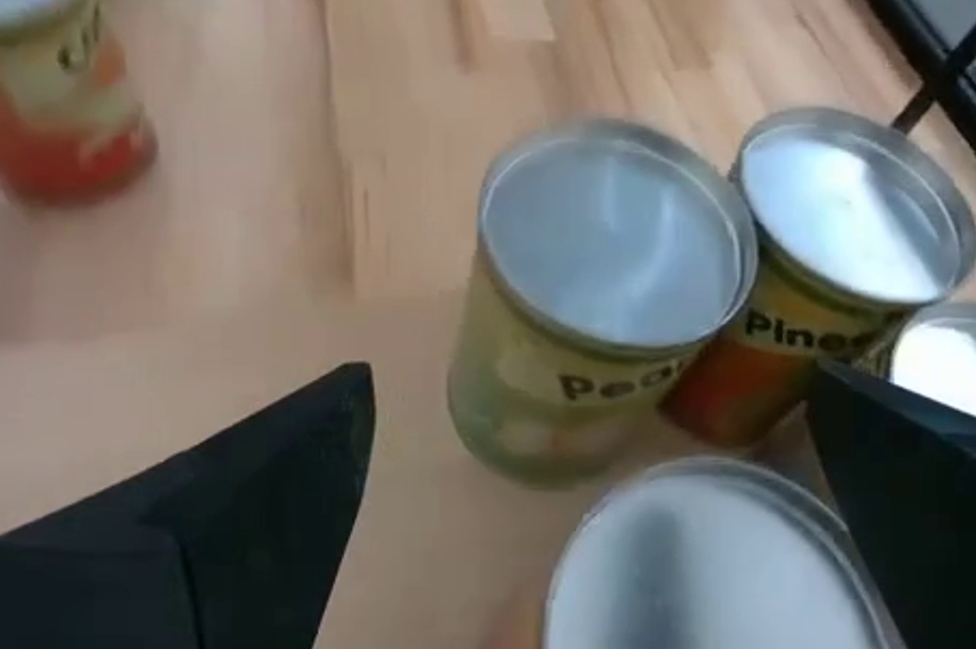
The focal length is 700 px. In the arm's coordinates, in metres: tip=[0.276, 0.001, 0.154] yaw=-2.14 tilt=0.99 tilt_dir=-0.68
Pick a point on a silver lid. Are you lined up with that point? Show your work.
Silver lid: at (858, 207)
Where the gripper would land, going straight down: (501, 566)
Offset right in the image ≈ 0.082 m
Offset up in the image ≈ 0.074 m
Image right, in the arm's axes = (cos(yaw), sin(yaw)) = (cos(-2.14), sin(-2.14)) = (-0.539, -0.842)
Image up, in the arm's axes = (-sin(yaw), cos(yaw)) = (0.842, -0.539)
Move = offset right * image right + offset up * image up = 0.082 * (-0.539, -0.842) + 0.074 * (0.842, -0.539) = (0.018, -0.109) m
Target = tip + move = (0.276, 0.001) + (0.018, -0.109) = (0.294, -0.108) m
Distance to move = sqrt(0.018^2 + (-0.109)^2) = 0.110 m
Lined up (within 0.02 m)? 0.110 >= 0.02, so no
